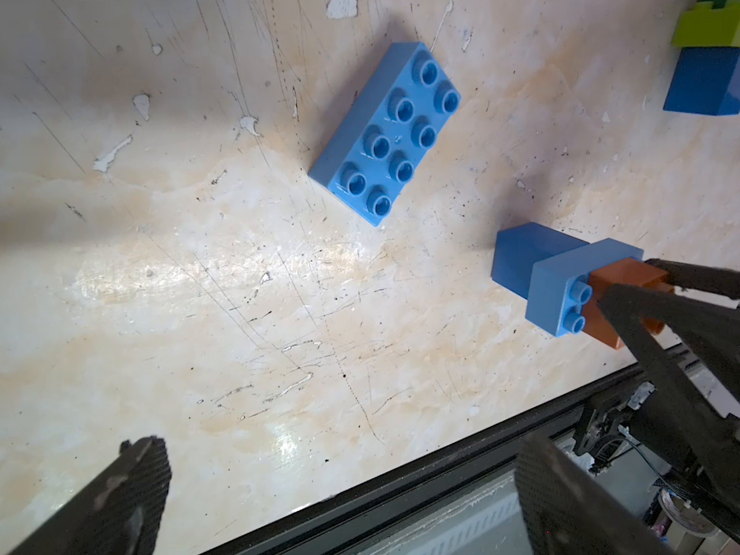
Prompt: need to line up on the square blue studded plastic brick at (388, 131), how much each way
Give it in inches. A rough figure will do.
Response: 1 to the right / 2 up

Prompt: Distance of the square blue studded plastic brick at (388, 131) from the lens in inches? A rough figure will do.
Response: 6

